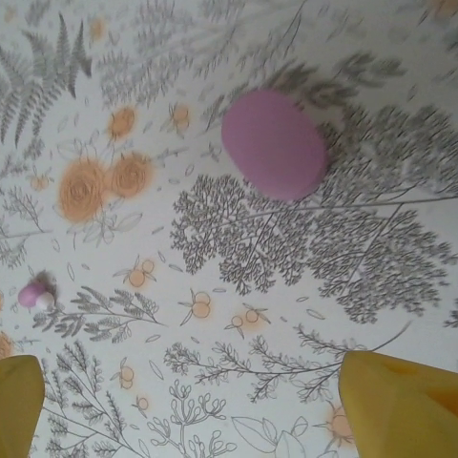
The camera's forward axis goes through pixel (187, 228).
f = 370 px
If the gripper had to move its fingertip point to the pinkish-purple earbud, what x, y, z displacement in millimeters along the camera axes (x right, y up, z backward) would that be? -> (-106, -10, -167)
